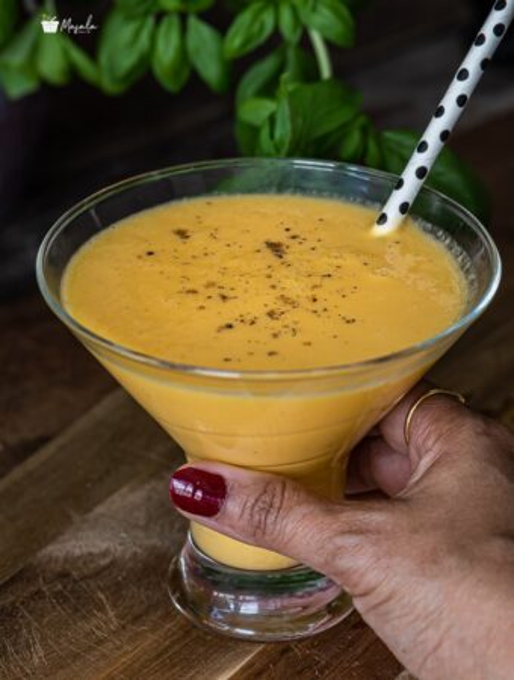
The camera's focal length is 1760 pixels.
Measured from the camera, the gold ring is 44.4 centimeters away.
